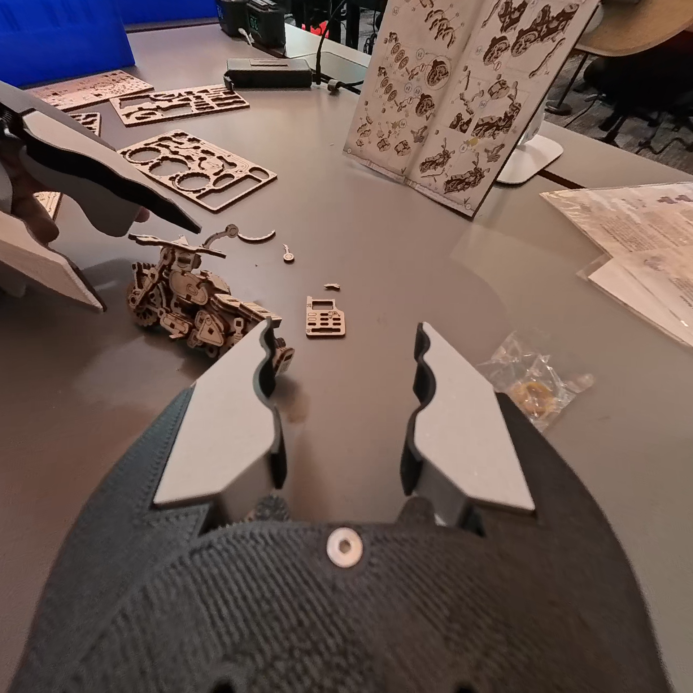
Judge whether the spot at (462, 363) lies more than 3 in away from the camera. Write 1 for yes and 0 for no.
1
What's the length of the vector from the spot at (603, 38) to the spot at (644, 347)? Use inches.
In the real scene, the spot at (603, 38) and the spot at (644, 347) are separated by 9.7 in, point to point.
Estimate how far from the lens the spot at (603, 38) is. Use inches.
Along the camera's viewing axis, the spot at (603, 38) is 9.0 in out.
